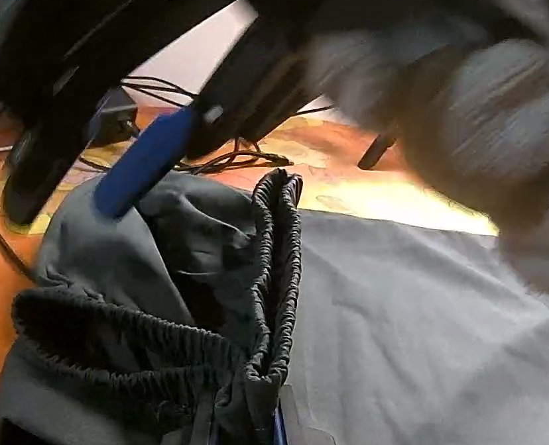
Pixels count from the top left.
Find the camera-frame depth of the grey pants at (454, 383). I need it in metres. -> 0.160
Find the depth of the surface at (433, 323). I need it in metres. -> 0.193
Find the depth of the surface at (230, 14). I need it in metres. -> 0.414
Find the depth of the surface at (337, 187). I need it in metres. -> 0.319
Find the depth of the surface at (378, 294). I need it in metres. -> 0.205
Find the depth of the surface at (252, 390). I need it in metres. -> 0.100
